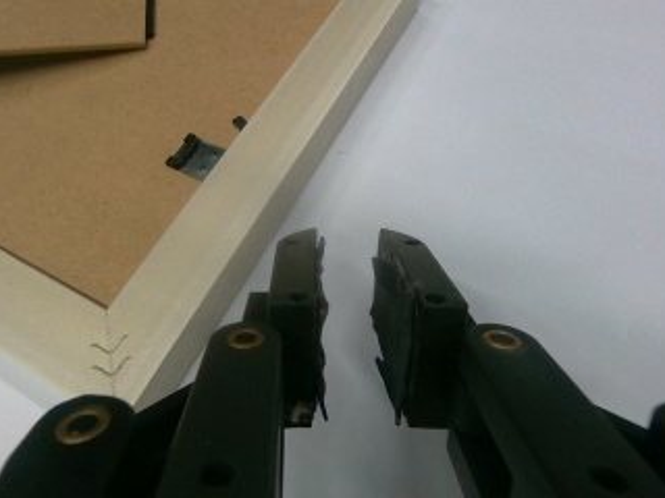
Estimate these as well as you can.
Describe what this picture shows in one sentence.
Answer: A black gripper is held open over a white surface, beside the corner of a pale wooden frame with a brown backing board and a small dark metal piece on it.
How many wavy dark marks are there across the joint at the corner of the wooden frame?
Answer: Two wavy marks
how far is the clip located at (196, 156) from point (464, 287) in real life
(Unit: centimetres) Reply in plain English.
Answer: The distance from point (464, 287) to the clip located at (196, 156) is 10 cm.
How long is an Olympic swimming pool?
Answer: 50 metres
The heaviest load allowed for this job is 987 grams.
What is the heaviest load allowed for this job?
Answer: 987 grams
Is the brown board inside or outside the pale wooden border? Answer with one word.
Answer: Inside
